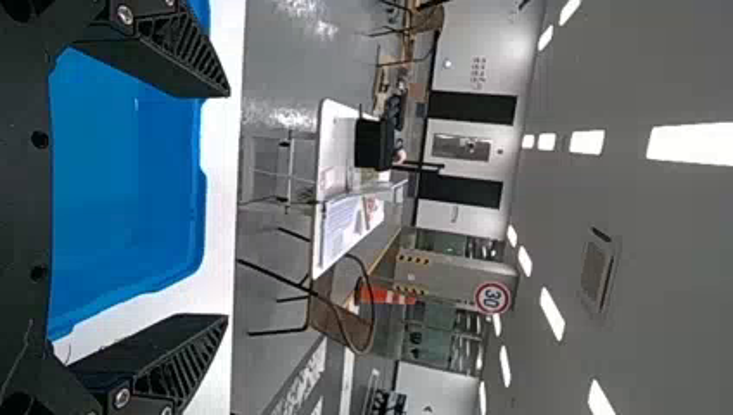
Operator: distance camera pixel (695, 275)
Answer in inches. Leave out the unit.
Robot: 97.7
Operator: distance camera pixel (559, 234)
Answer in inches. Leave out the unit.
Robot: 219.9
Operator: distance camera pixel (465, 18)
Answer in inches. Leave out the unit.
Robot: 320.3
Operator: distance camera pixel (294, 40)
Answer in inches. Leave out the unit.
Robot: 95.8
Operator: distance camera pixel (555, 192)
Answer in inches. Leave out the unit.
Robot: 240.8
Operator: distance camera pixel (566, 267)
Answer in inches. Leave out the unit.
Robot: 200.3
